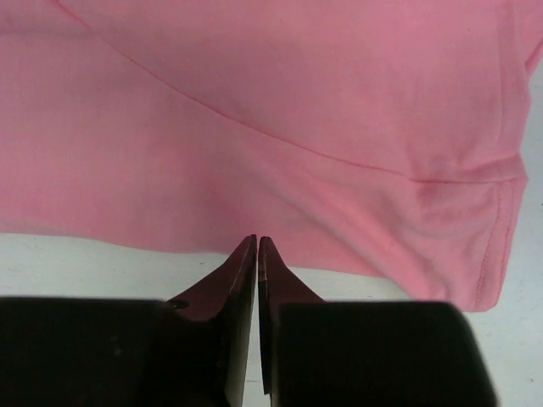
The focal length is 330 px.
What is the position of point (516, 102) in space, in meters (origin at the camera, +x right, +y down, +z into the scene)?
(0.101, -0.044, 0.136)

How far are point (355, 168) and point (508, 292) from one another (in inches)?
5.52

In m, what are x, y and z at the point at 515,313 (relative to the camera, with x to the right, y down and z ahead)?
(0.158, 0.068, 0.213)

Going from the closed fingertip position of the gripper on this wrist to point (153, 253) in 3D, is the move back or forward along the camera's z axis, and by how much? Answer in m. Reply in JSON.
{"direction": "forward", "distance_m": 0.036}

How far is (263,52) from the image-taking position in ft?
0.463

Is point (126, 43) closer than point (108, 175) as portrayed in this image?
Yes

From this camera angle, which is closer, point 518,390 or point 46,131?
point 518,390

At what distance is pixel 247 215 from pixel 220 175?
2.6cm

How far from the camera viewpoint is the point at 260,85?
147 millimetres

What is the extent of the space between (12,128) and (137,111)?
6.0cm

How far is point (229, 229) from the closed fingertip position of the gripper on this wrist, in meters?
0.031

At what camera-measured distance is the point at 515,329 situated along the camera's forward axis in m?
0.218

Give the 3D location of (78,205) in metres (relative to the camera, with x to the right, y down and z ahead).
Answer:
(-0.098, -0.002, 0.167)

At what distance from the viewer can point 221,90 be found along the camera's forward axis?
148mm

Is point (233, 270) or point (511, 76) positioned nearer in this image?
point (233, 270)

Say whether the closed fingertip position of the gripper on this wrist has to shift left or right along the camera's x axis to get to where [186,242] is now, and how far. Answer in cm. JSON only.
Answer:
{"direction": "left", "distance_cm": 4.0}

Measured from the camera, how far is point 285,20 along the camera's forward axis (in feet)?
0.447

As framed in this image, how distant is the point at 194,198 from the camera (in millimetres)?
168

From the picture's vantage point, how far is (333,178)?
15.7 cm

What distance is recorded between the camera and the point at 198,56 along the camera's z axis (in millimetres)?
141

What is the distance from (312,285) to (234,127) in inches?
4.00

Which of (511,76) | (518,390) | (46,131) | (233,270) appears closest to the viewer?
(518,390)

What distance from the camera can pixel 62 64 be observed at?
143 millimetres

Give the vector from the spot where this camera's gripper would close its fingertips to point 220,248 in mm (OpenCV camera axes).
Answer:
(-22, 5, 32)

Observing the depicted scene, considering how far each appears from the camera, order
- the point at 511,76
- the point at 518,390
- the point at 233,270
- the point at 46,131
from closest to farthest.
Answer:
the point at 518,390 → the point at 233,270 → the point at 511,76 → the point at 46,131

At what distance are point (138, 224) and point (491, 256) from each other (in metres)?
0.173

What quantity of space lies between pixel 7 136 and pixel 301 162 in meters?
0.140
